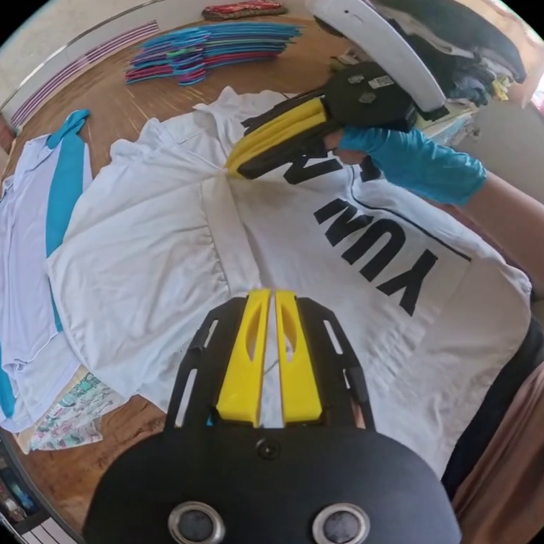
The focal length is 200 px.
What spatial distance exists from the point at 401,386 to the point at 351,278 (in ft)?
0.397

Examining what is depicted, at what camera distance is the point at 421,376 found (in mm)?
152

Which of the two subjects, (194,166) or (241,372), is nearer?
(241,372)

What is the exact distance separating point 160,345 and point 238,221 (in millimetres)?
161

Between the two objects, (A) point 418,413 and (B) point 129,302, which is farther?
(B) point 129,302

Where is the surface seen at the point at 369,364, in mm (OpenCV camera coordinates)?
(93, 87, 166)

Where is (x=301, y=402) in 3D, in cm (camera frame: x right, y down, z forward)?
(1.0, 4.4, 5.9)

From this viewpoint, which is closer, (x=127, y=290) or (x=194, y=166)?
(x=127, y=290)

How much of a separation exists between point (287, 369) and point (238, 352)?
0.021 m

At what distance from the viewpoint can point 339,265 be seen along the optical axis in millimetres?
206

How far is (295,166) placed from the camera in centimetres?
24.6

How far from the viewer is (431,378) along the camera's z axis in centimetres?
14.9

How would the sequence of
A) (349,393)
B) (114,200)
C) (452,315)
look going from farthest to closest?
(114,200) > (452,315) > (349,393)

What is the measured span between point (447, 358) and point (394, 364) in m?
0.068

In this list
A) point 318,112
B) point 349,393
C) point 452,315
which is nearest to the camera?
point 349,393

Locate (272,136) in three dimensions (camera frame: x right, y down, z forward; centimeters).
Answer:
(0.0, -10.9, 14.5)

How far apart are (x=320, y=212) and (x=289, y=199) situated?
0.039 m

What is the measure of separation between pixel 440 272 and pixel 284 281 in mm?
183

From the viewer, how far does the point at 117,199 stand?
0.751ft

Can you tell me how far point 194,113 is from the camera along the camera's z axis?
0.901ft

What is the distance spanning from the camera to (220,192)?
0.760ft

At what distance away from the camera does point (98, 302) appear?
0.185 metres

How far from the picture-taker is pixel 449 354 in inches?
6.05
